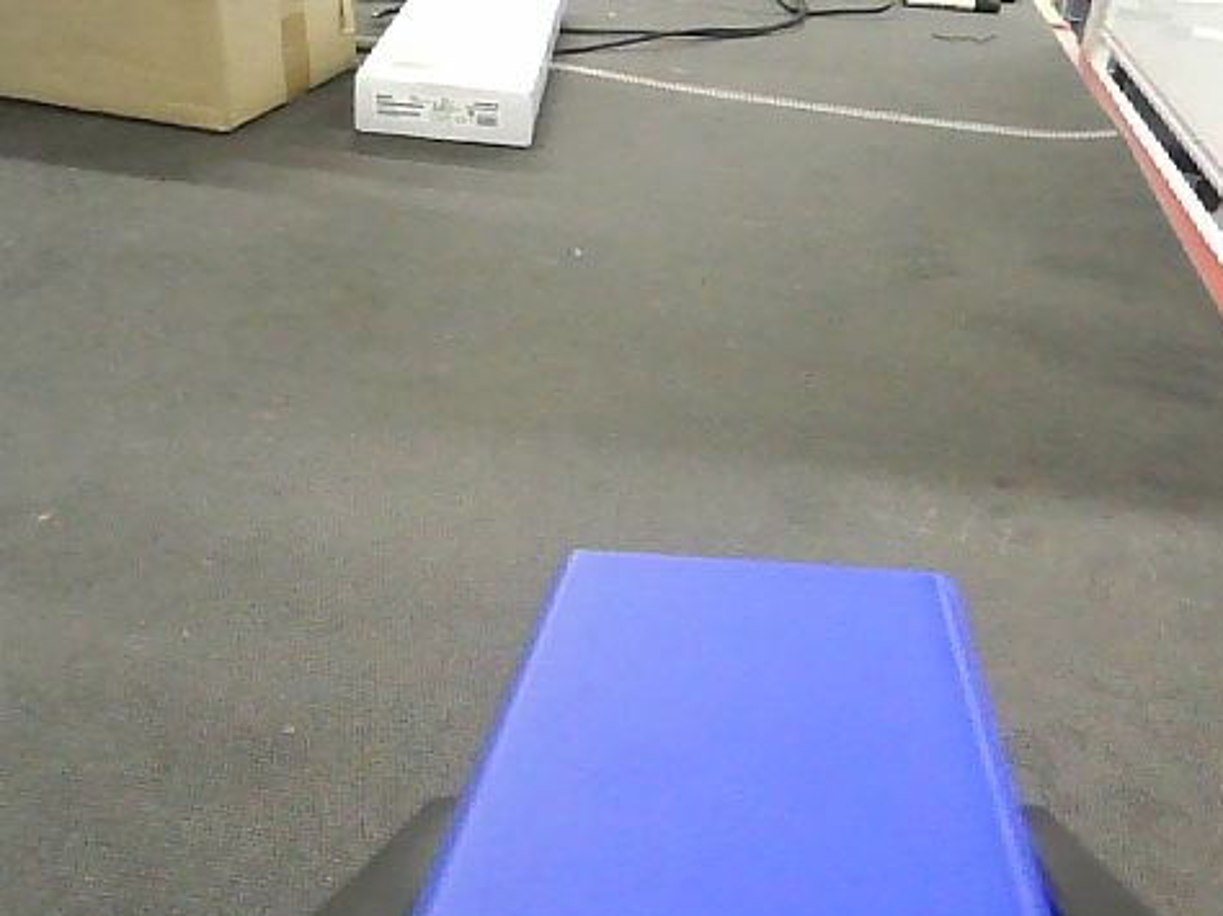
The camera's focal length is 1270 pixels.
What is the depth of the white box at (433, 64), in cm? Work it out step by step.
Actual size ≈ 14.4 cm
Edges: (368, 60), (546, 73)
Size in pixels = sqrt((546 - 368)^2 + (73 - 60)^2) = 178 px
Depth = focal length * actual size / size in pixels = 1270 * 14.4 / 178 = 102.7 cm
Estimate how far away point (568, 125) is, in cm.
113.7
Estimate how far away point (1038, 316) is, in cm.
88.4
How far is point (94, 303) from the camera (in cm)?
73.1
